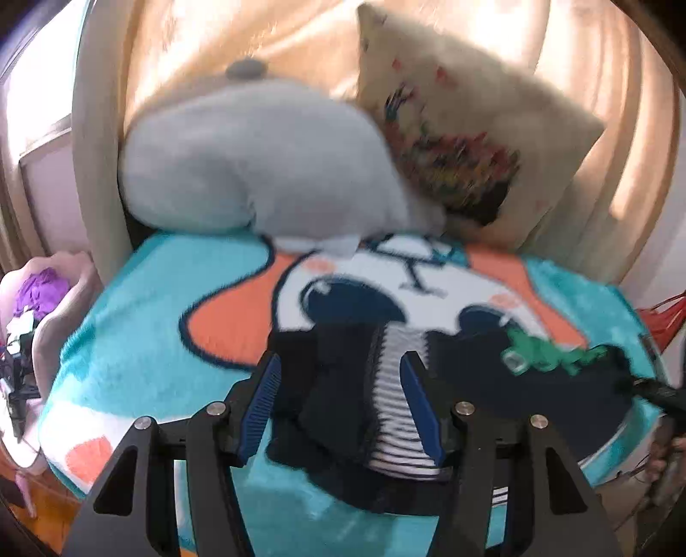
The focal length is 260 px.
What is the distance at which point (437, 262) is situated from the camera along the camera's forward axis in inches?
13.20

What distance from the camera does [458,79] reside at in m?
0.196

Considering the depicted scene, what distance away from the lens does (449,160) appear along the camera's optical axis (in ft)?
0.909

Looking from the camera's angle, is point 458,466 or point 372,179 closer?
point 458,466

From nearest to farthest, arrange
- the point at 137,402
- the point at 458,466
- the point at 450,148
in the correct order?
the point at 458,466 < the point at 137,402 < the point at 450,148

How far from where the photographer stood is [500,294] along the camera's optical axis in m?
0.306

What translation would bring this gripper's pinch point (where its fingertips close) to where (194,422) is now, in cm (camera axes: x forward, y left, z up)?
(-6.6, 4.5, -0.7)

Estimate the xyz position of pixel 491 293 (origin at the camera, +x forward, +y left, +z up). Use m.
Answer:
(0.305, -0.198, -0.008)

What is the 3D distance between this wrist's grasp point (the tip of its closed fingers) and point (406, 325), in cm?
13.4

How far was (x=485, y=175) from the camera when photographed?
0.906 feet

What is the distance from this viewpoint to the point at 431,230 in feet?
1.250

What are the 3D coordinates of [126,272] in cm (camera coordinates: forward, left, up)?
(22.9, 24.7, 1.8)

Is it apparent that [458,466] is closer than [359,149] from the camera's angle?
Yes

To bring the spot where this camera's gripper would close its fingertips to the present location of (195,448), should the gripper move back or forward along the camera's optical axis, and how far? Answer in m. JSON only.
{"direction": "back", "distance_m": 0.076}

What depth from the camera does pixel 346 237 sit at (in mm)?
315

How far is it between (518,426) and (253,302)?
0.732ft

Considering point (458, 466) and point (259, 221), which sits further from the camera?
point (259, 221)

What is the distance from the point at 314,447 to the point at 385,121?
0.337m

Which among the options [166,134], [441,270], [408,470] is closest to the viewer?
[408,470]

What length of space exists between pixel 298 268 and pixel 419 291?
13.7 centimetres

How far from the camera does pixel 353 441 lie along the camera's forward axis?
0.395ft

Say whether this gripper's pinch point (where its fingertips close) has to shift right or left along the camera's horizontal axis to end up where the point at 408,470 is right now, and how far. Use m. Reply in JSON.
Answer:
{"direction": "right", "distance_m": 0.035}

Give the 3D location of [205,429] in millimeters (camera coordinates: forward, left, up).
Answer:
(62, 40, -42)

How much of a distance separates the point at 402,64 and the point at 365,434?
1.098ft

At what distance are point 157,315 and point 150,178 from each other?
171 millimetres

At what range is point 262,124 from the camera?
22.0 centimetres

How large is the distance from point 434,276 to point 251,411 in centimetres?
28.1
